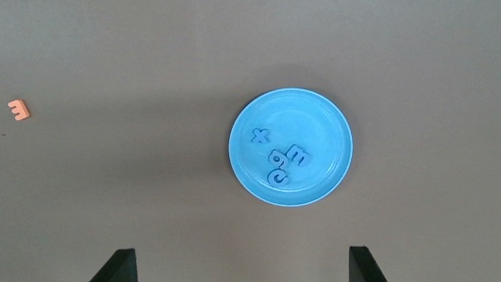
breadth of the blue plate @ (290, 139): 197 millimeters.
camera range to the blue plate @ (290, 139): 594 millimeters.
